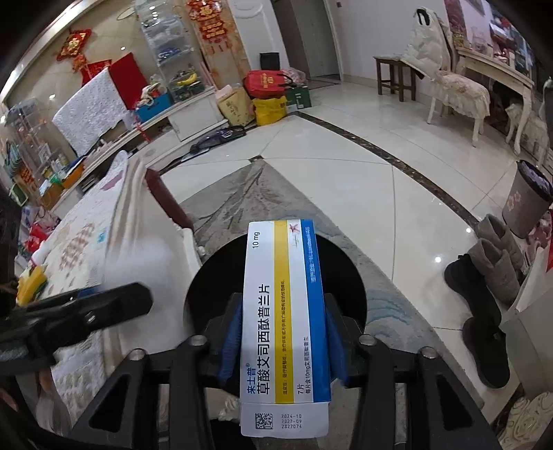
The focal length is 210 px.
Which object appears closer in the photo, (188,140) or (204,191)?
(204,191)

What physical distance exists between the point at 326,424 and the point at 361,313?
0.138 m

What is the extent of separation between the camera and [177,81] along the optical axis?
1.176 m

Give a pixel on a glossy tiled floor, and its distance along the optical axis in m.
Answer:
(346, 145), 1.141 m

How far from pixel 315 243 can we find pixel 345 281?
4.91 inches

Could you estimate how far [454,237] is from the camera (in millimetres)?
624

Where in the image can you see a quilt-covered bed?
[80, 249]

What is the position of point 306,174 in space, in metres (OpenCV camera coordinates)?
(0.141, -0.359, 1.029)

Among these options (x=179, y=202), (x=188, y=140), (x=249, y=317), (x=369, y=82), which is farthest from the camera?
(x=369, y=82)

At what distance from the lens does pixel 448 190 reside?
0.763 metres

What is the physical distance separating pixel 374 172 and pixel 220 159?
3.370ft

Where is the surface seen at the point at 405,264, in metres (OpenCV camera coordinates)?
(0.428, 0.061, 0.628)

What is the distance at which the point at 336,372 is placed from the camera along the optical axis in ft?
0.246

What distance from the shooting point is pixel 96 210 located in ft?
1.064

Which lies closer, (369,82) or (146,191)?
(146,191)

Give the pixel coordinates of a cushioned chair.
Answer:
(460, 93)

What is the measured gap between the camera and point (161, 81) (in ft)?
3.716

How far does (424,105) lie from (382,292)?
84.73 inches

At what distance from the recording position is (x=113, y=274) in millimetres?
203

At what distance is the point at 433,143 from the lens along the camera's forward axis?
100.9 centimetres
